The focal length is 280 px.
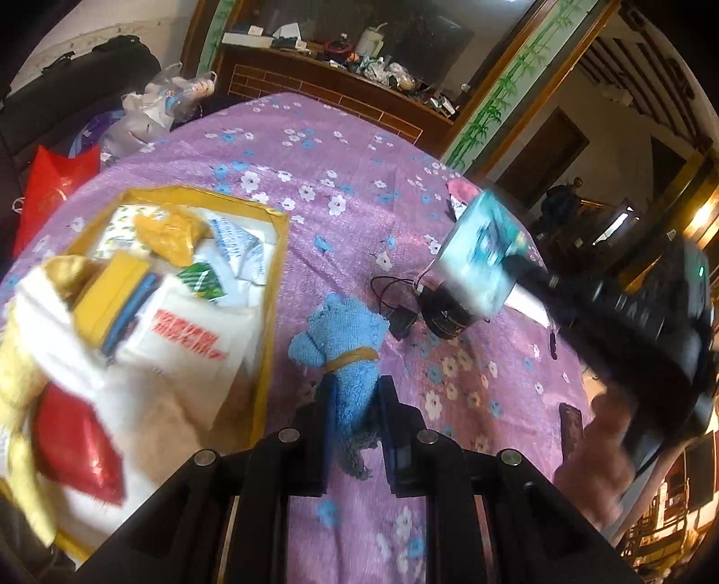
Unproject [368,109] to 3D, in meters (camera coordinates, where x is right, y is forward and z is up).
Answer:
(0.060, 1.004, 0.902)

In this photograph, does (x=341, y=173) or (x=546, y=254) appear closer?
(x=341, y=173)

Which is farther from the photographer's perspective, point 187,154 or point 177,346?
point 187,154

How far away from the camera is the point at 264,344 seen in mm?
162

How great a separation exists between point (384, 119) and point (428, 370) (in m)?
1.211

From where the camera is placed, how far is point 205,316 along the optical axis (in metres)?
0.151

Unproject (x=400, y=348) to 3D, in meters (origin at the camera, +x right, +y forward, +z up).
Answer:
(0.044, 0.267, -0.038)

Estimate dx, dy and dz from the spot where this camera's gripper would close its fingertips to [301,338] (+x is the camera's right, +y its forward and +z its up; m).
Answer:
(-0.026, 0.001, 0.021)

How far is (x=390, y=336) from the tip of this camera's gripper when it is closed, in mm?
140

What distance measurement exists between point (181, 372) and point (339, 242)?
235mm

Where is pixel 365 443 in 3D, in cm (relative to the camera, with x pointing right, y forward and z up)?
(0.5, 11.0, -5.8)

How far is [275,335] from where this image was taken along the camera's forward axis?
8.82 inches

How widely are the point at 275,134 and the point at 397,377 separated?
18.23 inches

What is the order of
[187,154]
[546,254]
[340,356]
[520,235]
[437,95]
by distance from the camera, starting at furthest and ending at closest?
[546,254]
[437,95]
[187,154]
[520,235]
[340,356]

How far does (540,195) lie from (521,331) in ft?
15.984

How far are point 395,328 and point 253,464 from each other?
215 mm

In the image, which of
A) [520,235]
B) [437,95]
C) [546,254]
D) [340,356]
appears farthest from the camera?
[546,254]

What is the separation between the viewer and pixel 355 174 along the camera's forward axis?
0.439 meters

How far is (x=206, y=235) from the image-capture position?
19.4 centimetres

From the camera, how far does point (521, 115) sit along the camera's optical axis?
0.899 meters

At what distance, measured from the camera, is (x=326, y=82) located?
2.982 ft

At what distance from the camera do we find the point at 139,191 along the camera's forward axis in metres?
0.198

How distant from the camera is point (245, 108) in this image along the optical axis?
430mm

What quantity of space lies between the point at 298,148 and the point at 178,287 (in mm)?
377

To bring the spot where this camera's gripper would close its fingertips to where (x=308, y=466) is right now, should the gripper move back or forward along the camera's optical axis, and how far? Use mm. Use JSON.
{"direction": "back", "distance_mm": 61}

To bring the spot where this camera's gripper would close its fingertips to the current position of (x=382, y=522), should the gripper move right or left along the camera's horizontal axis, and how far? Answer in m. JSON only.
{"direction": "right", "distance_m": 0.021}
